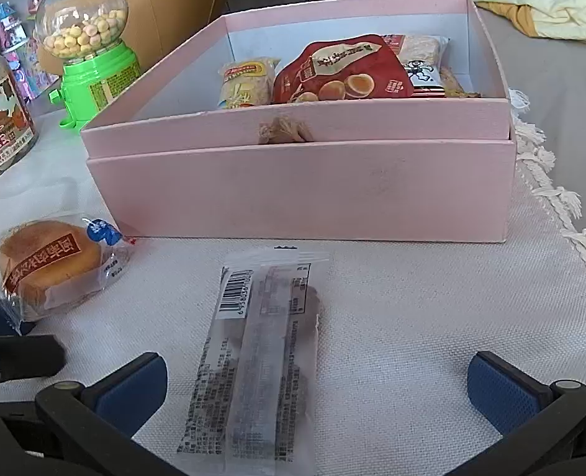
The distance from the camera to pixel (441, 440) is 12.9 cm.
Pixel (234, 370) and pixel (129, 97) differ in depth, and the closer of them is pixel (234, 370).
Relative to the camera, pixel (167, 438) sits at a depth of 14.7 cm.
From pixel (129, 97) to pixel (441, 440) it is 23.0 cm.
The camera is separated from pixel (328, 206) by 19.6 cm.
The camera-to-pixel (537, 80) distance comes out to 47.5 cm.
